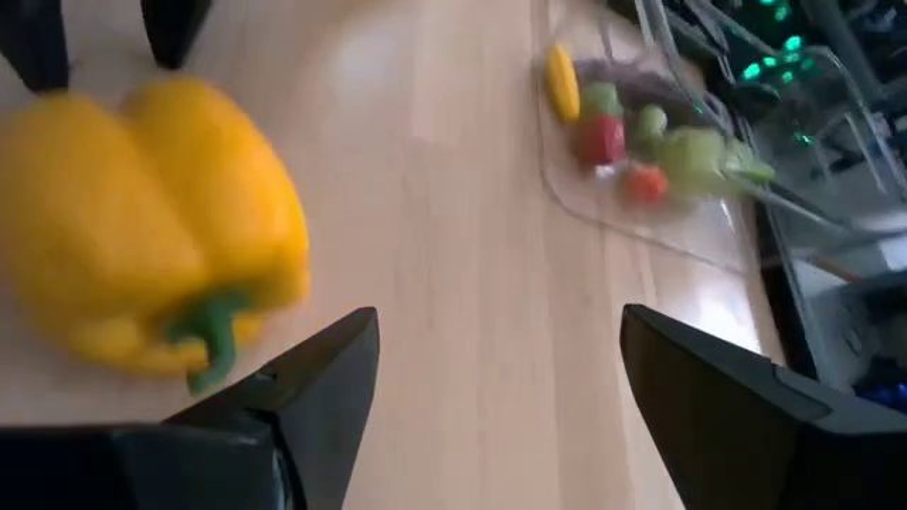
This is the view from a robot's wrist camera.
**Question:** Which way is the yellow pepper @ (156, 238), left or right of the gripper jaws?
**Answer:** left

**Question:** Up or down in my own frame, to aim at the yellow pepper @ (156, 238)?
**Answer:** up

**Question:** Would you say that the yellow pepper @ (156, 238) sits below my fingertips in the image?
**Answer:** no

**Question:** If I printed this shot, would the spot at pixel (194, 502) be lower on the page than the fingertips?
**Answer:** yes

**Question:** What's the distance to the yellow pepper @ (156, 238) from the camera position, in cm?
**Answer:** 10.7cm

